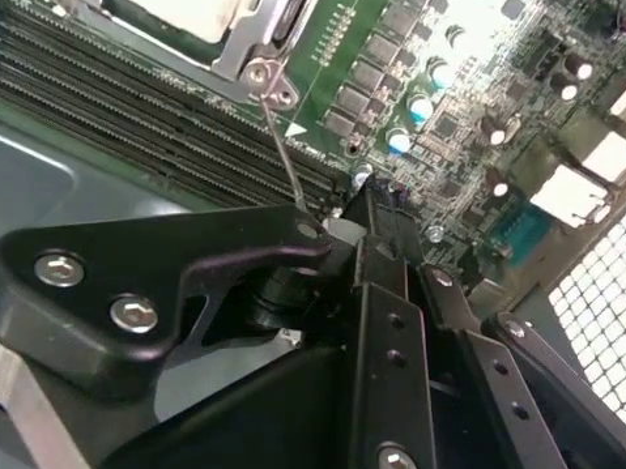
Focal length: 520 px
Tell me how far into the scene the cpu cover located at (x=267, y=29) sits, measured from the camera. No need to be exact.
18 cm.
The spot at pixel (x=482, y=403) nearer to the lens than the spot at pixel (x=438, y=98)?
Yes.
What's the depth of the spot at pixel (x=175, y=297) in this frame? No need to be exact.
8 cm.
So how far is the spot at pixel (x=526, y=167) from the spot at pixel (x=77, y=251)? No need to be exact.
16 cm.
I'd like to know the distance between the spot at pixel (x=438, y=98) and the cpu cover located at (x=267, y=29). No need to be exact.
7 cm.
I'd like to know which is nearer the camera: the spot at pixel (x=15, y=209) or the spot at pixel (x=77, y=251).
The spot at pixel (x=77, y=251).
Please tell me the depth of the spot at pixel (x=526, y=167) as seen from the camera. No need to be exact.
19 cm.
